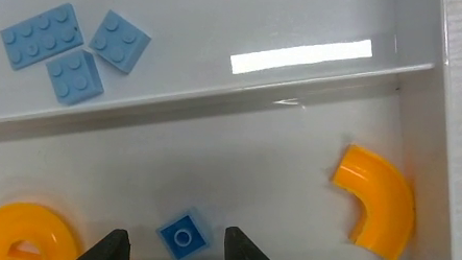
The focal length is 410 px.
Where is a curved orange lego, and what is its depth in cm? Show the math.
Position in the image: (384, 228)
Edge pixels: (334, 183), (413, 223)
Span in the image = sqrt((413 - 334)^2 + (223 - 183)^2) = 89 px
Real span: about 3.0 cm
Depth = focal length * real span / span in the image = 410 * 3.0 / 89 = 13.8 cm
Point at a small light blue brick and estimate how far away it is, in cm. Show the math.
Position in the image: (46, 34)
Edge pixels: (34, 16), (49, 56)
Span in the image = sqrt((49 - 34)^2 + (56 - 16)^2) = 43 px
Real span: about 1.7 cm
Depth = focal length * real span / span in the image = 410 * 1.7 / 43 = 16.2 cm
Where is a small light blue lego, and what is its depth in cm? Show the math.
Position in the image: (118, 40)
Edge pixels: (98, 29), (140, 56)
Span in the image = sqrt((140 - 98)^2 + (56 - 29)^2) = 50 px
Real span: about 1.8 cm
Depth = focal length * real span / span in the image = 410 * 1.8 / 50 = 14.8 cm
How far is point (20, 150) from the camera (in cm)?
17.3
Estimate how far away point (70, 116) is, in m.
0.158
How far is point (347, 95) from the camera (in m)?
0.148
